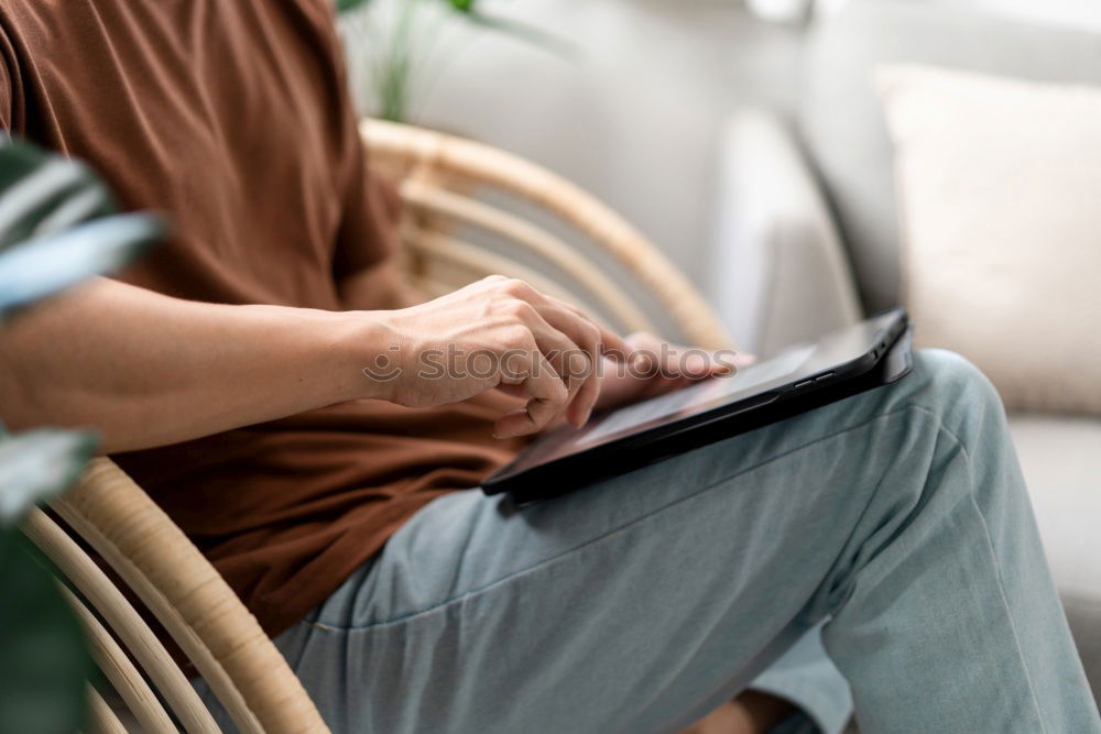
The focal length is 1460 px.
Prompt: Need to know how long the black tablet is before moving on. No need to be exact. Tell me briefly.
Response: It's about 24 cm long.

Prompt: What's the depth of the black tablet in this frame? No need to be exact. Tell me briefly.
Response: The camera is 75 cm from the black tablet.

